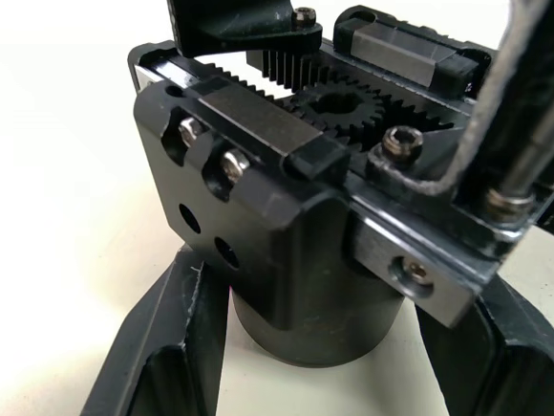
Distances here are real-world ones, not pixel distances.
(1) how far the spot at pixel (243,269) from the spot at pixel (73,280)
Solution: They're about 6.9 cm apart.
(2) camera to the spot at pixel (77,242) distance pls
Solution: Around 11.4 cm.
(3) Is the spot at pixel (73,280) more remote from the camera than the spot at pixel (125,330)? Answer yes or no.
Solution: yes
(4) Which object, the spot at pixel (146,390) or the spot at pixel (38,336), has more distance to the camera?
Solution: That would be the spot at pixel (38,336).
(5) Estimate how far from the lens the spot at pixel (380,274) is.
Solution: I'd estimate 5.6 cm.
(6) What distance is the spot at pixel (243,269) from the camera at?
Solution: It's about 6.1 cm away.
